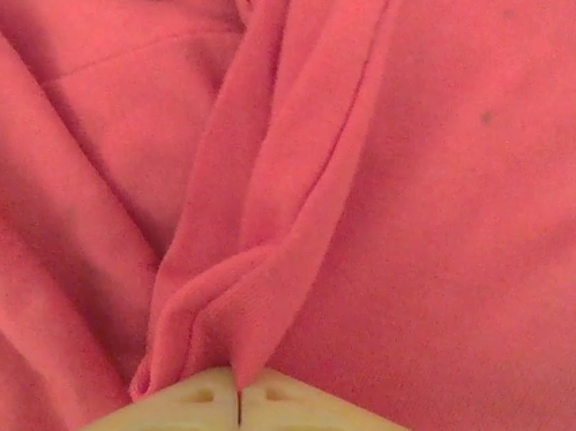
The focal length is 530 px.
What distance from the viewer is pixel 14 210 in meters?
0.092

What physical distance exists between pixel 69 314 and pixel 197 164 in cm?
3.6

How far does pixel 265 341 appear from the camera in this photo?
0.088 metres

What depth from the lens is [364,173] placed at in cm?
10.1

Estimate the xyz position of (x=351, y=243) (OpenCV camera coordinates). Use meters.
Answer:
(0.012, 0.005, 0.101)

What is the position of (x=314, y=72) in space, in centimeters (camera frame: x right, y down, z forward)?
(0.4, -2.4, 8.8)

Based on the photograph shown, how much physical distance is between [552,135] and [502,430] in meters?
0.056

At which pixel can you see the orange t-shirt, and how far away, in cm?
[7, 146], 9.0 cm

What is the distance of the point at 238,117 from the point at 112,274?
3.7 cm

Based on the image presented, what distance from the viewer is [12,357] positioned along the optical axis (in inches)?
3.89

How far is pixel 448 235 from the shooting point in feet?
0.336

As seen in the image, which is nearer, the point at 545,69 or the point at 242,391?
the point at 242,391

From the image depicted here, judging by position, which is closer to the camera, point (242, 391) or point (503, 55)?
point (242, 391)

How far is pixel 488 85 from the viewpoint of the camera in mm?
101

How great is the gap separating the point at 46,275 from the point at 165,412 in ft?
0.122

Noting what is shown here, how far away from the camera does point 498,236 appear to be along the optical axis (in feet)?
0.336

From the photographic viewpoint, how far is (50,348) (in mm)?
90
